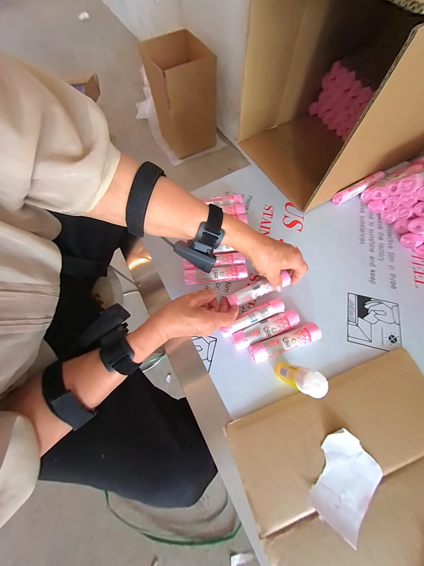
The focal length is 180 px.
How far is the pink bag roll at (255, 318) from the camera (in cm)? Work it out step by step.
Endpoints: (220, 332), (283, 302)
Actual size ≈ 12.5 cm
Size in pixels = √((283 - 220)² + (332 - 302)²) = 70 px
Distance from the camera = focal length · actual size / size in pixels = 180 · 12.5 / 70 = 32.1 cm
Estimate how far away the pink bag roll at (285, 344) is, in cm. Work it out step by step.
Endpoints: (251, 355), (319, 328)
Actual size ≈ 12.7 cm
Size in pixels = √((319 - 251)² + (355 - 328)²) = 73 px
Distance from the camera = focal length · actual size / size in pixels = 180 · 12.7 / 73 = 31.3 cm
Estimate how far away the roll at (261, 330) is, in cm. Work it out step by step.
Endpoints: (233, 343), (298, 315)
Actual size ≈ 12.6 cm
Size in pixels = √((298 - 233)² + (343 - 315)²) = 71 px
Distance from the camera = focal length · actual size / size in pixels = 180 · 12.6 / 71 = 31.9 cm
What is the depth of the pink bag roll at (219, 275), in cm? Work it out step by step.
Endpoints: (183, 278), (247, 271)
Actual size ≈ 12.7 cm
Size in pixels = √((247 - 183)² + (278 - 271)²) = 64 px
Distance from the camera = focal length · actual size / size in pixels = 180 · 12.7 / 64 = 35.7 cm
